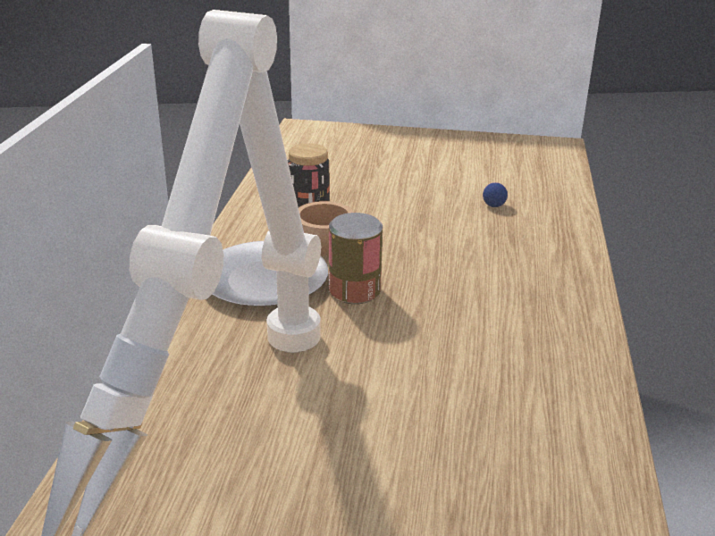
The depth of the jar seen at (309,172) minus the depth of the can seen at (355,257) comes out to 0.24 meters.
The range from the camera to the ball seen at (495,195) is 1.42 meters.
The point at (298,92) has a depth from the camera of 1.91 meters.
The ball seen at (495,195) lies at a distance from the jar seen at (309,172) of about 0.32 meters.
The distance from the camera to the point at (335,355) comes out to 1.07 meters.
